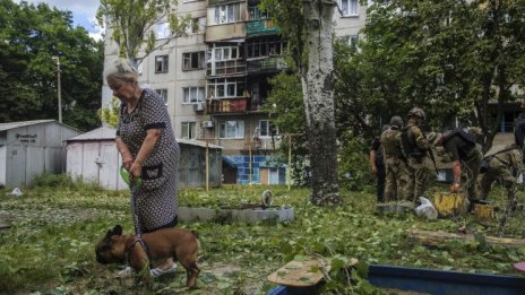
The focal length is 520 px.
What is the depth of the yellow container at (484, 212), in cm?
869.5
